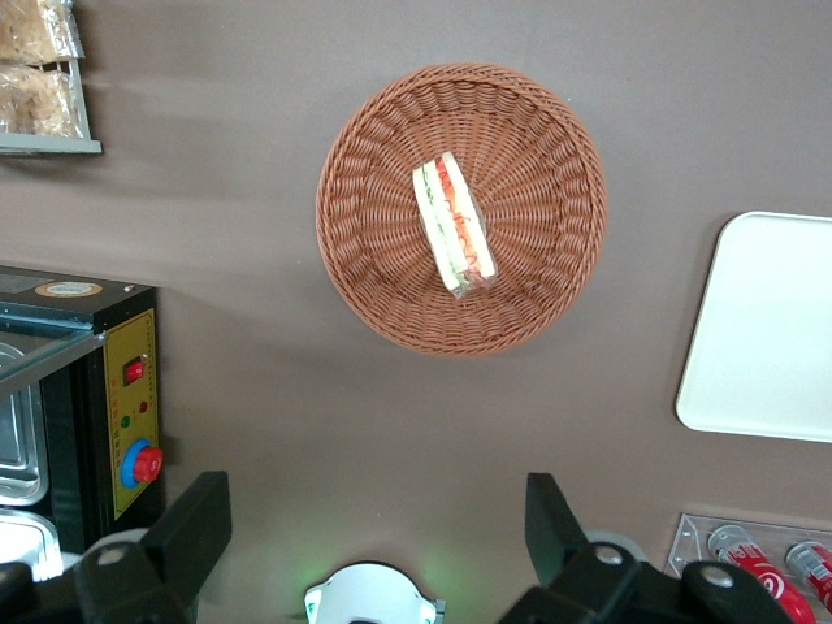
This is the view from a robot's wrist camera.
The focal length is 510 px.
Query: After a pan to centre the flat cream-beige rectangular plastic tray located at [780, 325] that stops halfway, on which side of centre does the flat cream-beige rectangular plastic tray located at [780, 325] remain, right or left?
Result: right
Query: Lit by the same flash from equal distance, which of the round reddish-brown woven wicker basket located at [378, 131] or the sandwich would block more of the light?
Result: the round reddish-brown woven wicker basket
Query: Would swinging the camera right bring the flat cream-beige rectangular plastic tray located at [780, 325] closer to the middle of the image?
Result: yes
